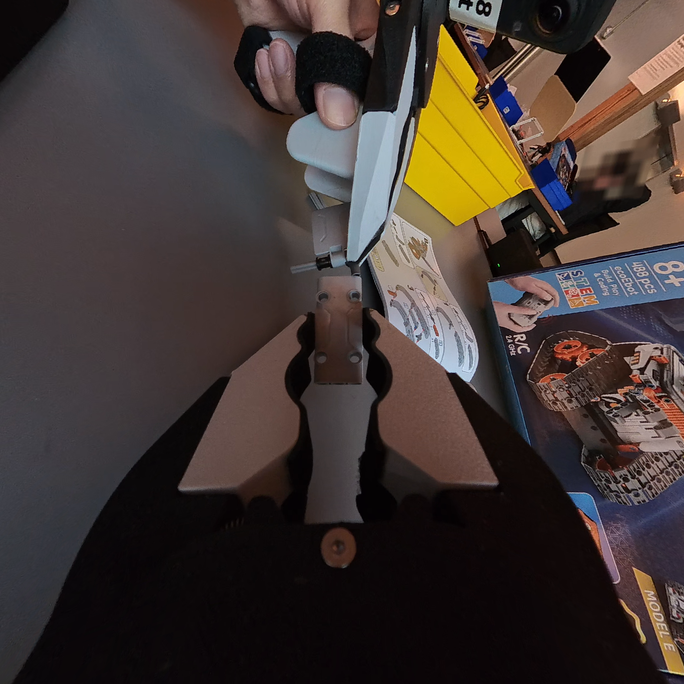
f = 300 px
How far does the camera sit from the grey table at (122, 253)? ~0.125 metres
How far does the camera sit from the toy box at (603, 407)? ~0.245 metres
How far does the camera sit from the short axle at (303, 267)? ~0.163 metres
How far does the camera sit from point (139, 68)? ~0.167 metres
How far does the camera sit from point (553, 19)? ~0.147 metres
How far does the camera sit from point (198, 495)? ~0.063 metres
